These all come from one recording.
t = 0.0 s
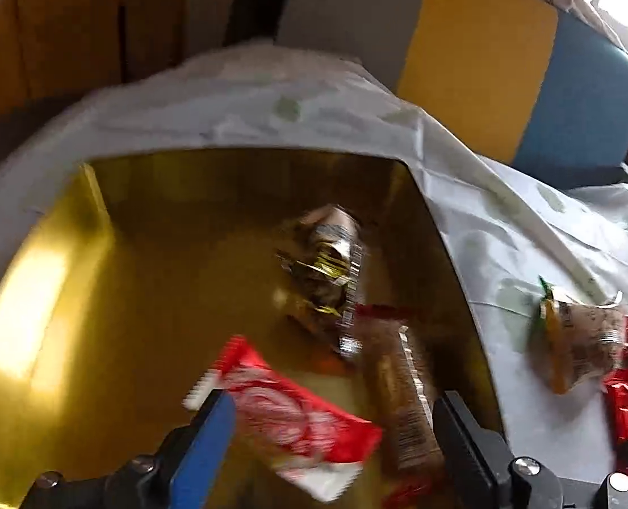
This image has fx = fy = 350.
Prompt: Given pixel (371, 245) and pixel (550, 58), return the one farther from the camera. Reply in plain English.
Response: That would be pixel (550, 58).

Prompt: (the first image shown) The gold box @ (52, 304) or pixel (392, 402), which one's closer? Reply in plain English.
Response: Pixel (392, 402), I think.

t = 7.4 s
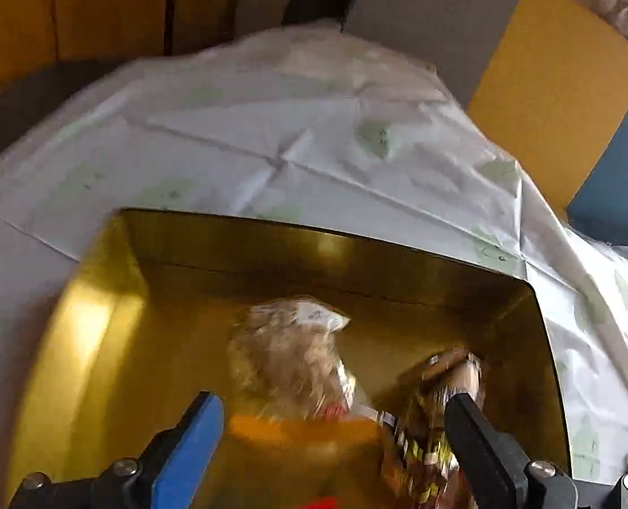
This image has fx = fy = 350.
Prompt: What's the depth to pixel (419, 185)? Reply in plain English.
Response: 32.2 cm from the camera.

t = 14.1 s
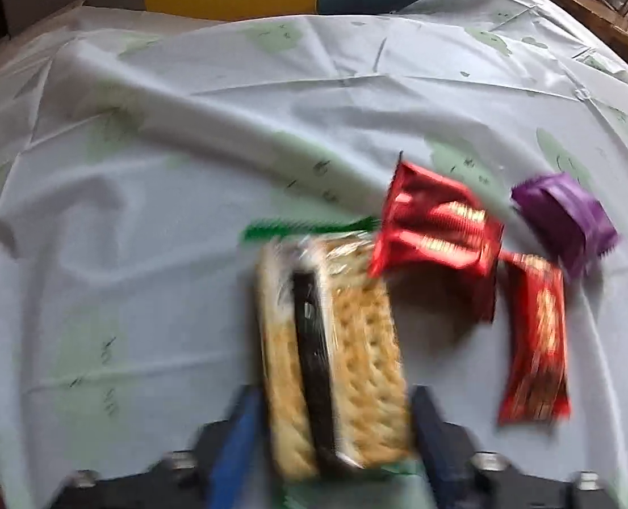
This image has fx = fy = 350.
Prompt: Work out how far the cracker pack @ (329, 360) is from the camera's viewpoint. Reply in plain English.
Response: 11.3 cm, roughly.

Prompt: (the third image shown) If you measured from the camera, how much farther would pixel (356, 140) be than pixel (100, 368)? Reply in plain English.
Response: 6.5 cm farther.

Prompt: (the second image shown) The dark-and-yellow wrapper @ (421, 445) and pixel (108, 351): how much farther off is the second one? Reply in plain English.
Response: Approximately 3.8 cm.

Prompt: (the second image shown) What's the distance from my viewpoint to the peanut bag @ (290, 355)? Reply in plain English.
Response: Its depth is about 16.1 cm.

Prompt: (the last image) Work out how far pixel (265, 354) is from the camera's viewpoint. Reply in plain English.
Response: 11.8 cm from the camera.

